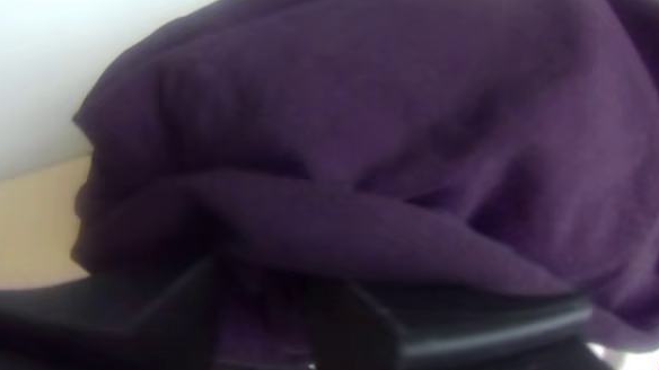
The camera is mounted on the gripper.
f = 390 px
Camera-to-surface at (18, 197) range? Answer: 12.4 in
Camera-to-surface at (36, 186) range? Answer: 12.7 in
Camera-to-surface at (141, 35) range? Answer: 15.4 in
